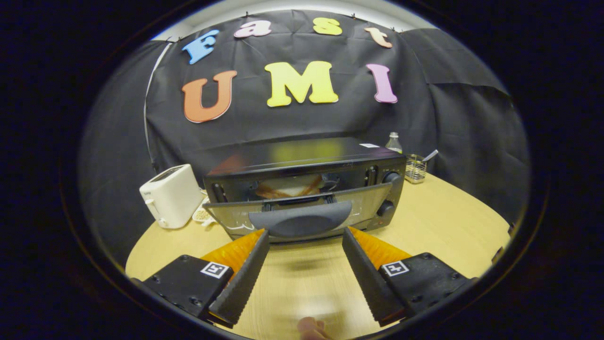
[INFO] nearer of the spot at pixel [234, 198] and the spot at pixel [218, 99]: The spot at pixel [234, 198].
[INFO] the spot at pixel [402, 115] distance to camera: 71.0 cm.
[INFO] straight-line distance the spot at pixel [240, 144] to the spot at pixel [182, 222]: 45.3 cm.
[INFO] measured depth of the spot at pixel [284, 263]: 22.9 cm.
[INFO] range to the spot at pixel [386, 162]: 21.2 cm.
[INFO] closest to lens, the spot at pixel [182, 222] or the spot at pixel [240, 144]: The spot at pixel [182, 222].
